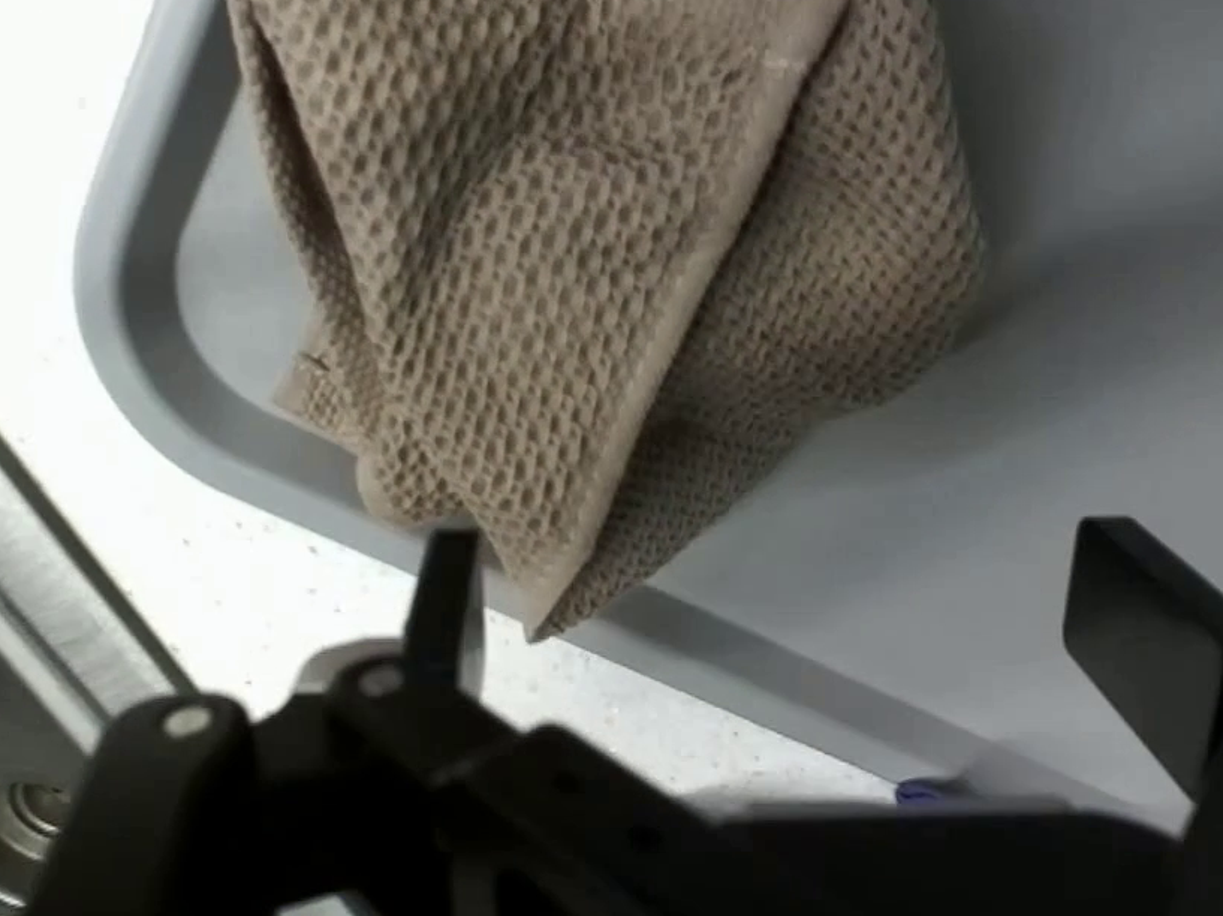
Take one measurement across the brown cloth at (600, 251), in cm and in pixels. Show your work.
True span ≈ 13.7 cm
Opposite edges: (309, 288), (972, 206)
Span in pixels = √((972 - 309)² + (288 - 206)²) = 668 px
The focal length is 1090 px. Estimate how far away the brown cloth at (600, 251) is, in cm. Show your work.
Depth = focal length × true span / span in pixels = 1090 × 13.7 / 668 = 22.4 cm
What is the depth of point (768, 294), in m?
0.24
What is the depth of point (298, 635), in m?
0.33
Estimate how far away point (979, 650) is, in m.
0.34
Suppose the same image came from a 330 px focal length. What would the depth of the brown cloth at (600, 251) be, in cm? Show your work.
Depth = focal length × true span / span in pixels = 330 × 13.7 / 668 = 6.8 cm
